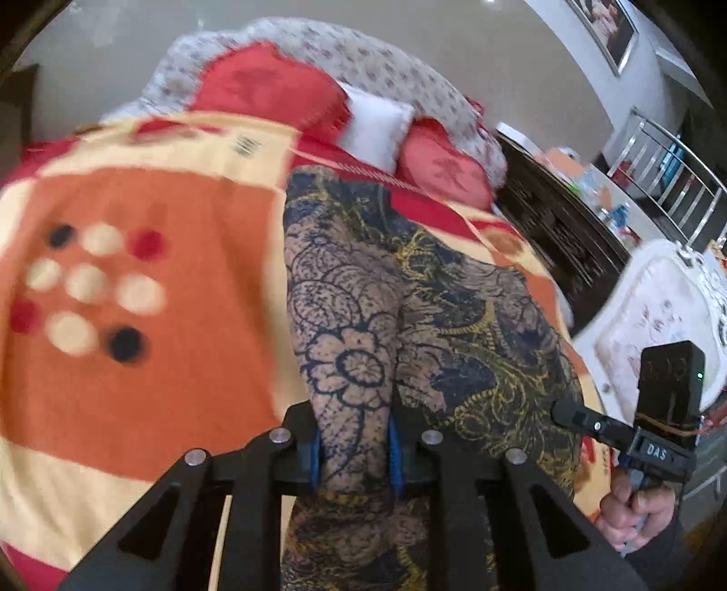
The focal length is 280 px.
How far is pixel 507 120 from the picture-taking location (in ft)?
3.460

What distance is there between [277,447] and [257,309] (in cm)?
12.4

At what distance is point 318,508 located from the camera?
0.079m

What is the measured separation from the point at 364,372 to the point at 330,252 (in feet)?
0.187

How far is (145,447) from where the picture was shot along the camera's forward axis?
11.1 centimetres

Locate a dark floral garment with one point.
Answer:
[408, 308]

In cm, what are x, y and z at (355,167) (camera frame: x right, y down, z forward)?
(0.4, -20.5, 36.6)

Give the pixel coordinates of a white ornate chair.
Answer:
[659,318]

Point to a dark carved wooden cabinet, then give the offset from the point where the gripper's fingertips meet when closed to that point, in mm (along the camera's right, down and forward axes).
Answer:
(559, 236), offset (865, -339, 763)

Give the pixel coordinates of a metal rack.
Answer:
(672, 172)

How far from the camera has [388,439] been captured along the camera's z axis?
0.285ft

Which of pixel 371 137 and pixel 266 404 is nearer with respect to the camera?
pixel 266 404

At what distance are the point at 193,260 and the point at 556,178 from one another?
1.298 meters

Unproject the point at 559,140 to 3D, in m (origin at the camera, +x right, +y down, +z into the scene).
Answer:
(1.300, -1.058, 1.133)

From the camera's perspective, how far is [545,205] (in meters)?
0.936

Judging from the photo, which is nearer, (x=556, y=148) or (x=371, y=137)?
(x=371, y=137)

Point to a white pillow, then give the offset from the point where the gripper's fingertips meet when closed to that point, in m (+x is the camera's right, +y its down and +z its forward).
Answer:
(376,122), offset (0.067, -0.534, 0.493)

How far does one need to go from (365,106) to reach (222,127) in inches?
19.15

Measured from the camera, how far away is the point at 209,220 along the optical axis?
19.1cm

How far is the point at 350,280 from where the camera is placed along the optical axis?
0.115m

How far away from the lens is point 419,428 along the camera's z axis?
9.0 centimetres

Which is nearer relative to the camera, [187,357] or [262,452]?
[262,452]
